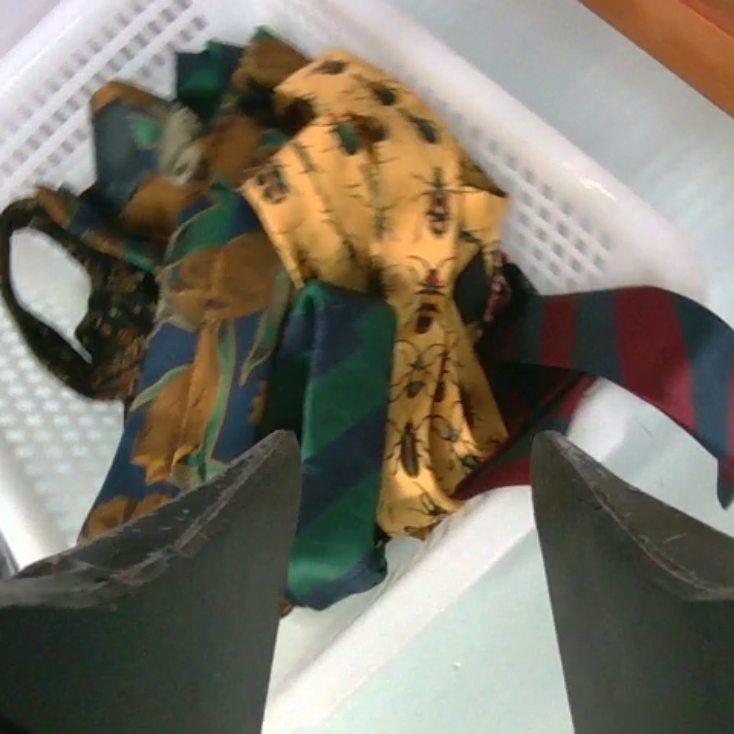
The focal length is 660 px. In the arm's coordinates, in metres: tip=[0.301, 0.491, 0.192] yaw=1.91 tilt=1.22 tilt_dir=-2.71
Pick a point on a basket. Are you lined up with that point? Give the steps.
Basket: pixel (587, 240)
Spot straight below the gripper: (487, 498)
Gap right in the picture ≈ 0.043 m
Gap up in the picture ≈ 0.093 m
Picture right, in the arm's axes = (cos(yaw), sin(yaw)) = (cos(1.91), sin(1.91)) = (-0.333, 0.943)
Picture up, in the arm's axes = (-sin(yaw), cos(yaw)) = (-0.943, -0.333)
Move = gap right · picture right + gap up · picture up = 0.043 · (-0.333, 0.943) + 0.093 · (-0.943, -0.333) = (-0.102, 0.010) m
Target = tip + move = (0.301, 0.491) + (-0.102, 0.010) = (0.199, 0.501) m
Length of the move = √((-0.102)² + 0.010²) = 0.102 m
Lined up (within 0.02 m)? 0.102 ≥ 0.02, so no
